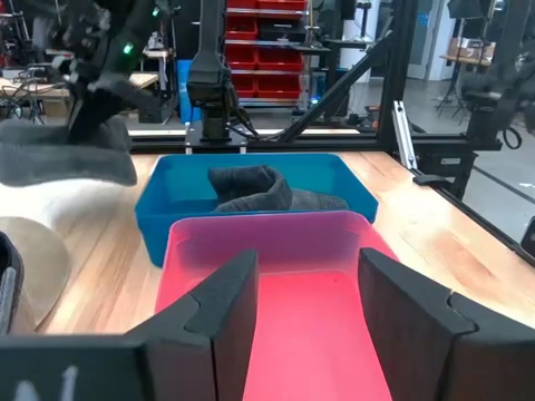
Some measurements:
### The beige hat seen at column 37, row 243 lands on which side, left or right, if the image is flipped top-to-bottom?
Left.

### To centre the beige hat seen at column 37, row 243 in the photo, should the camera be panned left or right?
Left.

